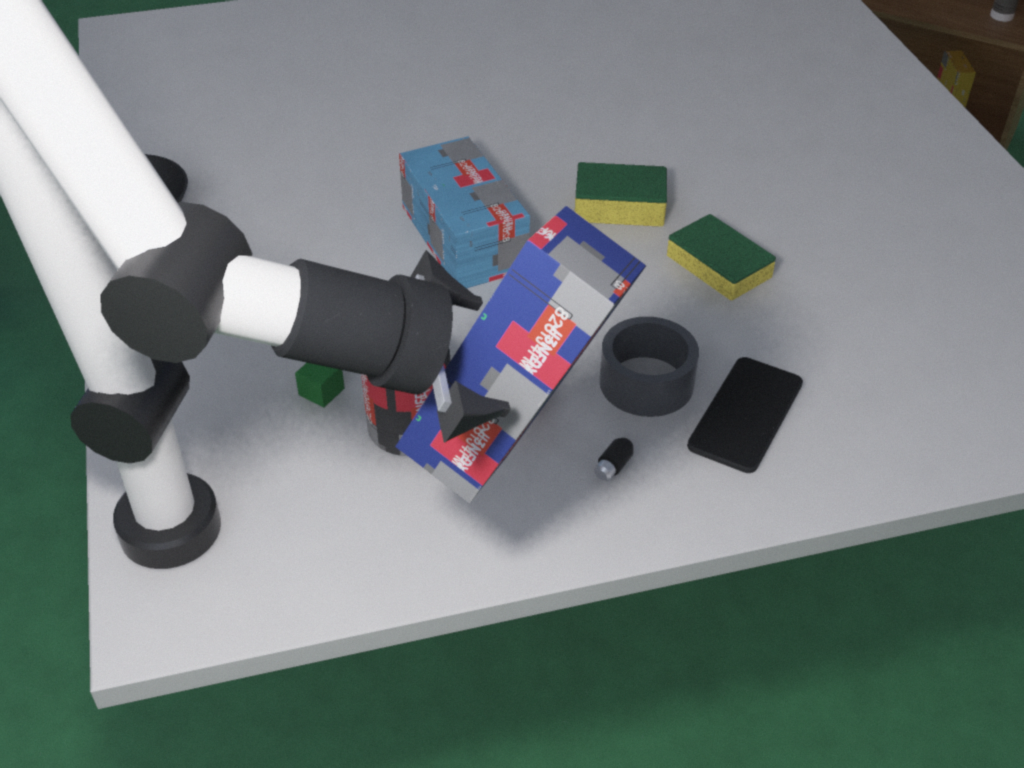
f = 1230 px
how far away is the box located at (524, 345) from the block located at (319, 383)
(in mm) No need to be exact. about 426 mm
Where along the depth axis is the block located at (319, 383), counting from the camera, in mm? No need to be exact. about 1204 mm
Which is closer: the phone located at (745, 415), the box located at (524, 345)? the box
Does the plug located at (614, 458) sit beyond the 900 mm mark from the camera? Yes or no? yes
Estimate the camera's range to the surface at (513, 562). (in mm) No need to be exact. about 1091 mm
